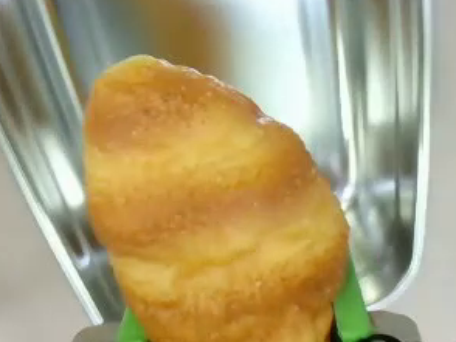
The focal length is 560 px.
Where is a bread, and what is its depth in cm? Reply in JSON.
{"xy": [217, 220], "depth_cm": 10.5}
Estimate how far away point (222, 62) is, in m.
0.208
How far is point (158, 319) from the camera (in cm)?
10.8
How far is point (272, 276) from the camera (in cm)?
10.7
